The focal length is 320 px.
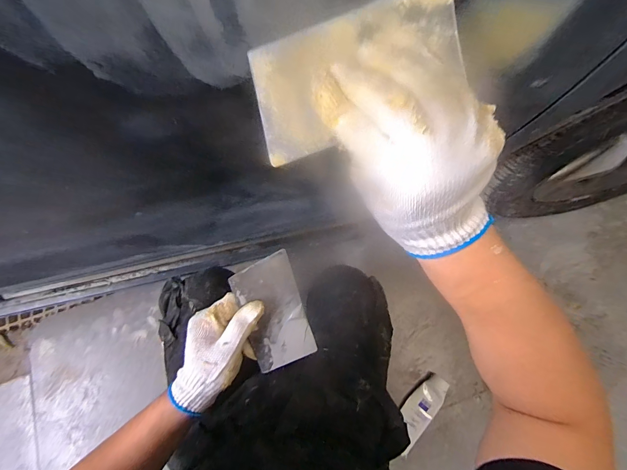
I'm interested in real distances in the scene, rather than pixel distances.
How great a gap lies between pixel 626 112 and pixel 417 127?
0.532m

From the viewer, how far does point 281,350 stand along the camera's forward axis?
1.341 ft

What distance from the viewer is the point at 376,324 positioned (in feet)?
2.290

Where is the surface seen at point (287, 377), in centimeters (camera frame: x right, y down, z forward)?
(-4.6, 25.0, 56.7)

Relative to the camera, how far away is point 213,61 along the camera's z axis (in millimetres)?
205

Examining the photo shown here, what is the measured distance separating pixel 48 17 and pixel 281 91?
0.404 ft

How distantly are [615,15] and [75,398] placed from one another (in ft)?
4.427

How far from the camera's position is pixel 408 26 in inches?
7.89

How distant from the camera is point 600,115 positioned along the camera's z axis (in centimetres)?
49.4

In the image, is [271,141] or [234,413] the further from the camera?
[234,413]

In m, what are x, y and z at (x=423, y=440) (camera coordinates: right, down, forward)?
(0.279, 0.521, 0.820)

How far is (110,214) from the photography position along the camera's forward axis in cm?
40.6

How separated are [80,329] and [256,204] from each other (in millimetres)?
929

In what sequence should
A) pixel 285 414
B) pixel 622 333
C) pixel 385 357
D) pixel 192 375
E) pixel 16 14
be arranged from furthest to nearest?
pixel 622 333 → pixel 385 357 → pixel 285 414 → pixel 192 375 → pixel 16 14

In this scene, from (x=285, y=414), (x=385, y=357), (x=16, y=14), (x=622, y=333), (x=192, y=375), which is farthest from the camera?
(x=622, y=333)

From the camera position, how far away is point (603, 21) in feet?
0.811

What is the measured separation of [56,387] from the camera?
0.983 m

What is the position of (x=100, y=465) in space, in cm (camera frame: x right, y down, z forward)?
(-25.0, 27.0, 38.0)

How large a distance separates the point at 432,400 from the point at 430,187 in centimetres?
84.1

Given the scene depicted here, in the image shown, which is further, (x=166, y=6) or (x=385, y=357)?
(x=385, y=357)

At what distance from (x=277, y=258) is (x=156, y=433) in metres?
0.249

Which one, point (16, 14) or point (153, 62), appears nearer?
point (16, 14)

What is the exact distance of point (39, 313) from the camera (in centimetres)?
110.3
